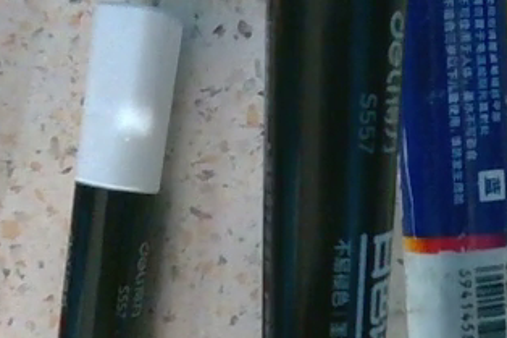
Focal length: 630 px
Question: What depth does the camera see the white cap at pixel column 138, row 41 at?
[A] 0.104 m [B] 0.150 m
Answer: A

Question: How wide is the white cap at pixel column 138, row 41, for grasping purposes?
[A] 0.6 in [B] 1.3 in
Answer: A

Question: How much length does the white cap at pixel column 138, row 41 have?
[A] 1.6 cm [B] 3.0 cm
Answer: B

